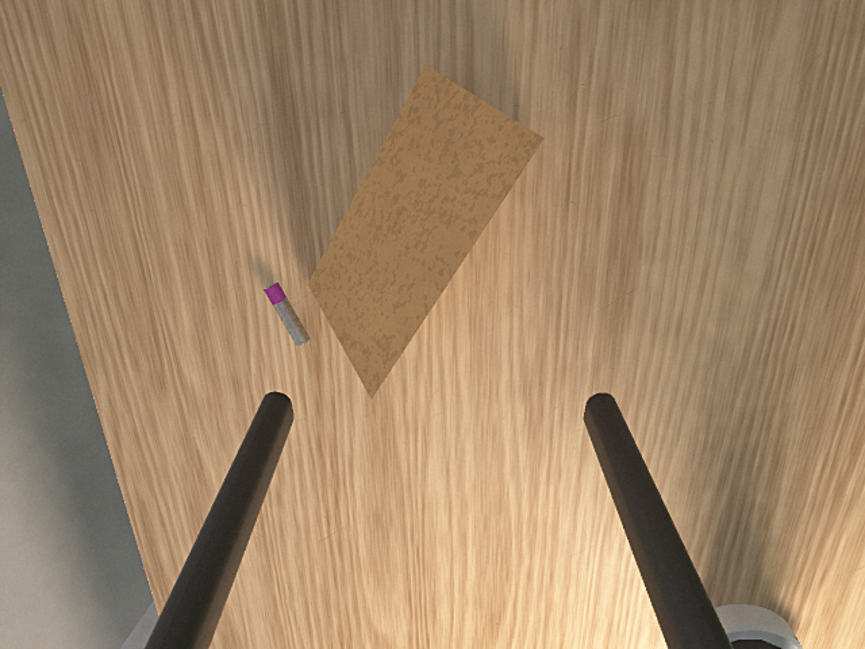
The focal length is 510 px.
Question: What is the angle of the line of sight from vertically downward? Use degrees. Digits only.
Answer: 22

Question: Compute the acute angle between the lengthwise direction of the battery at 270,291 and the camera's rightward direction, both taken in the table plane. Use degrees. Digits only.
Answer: 65

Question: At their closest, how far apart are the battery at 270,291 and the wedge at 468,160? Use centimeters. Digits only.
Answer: 1.7

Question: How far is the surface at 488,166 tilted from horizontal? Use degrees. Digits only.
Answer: 50

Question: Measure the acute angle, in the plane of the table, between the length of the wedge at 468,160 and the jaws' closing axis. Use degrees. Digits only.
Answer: 58

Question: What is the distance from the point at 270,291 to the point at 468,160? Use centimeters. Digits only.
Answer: 16.0

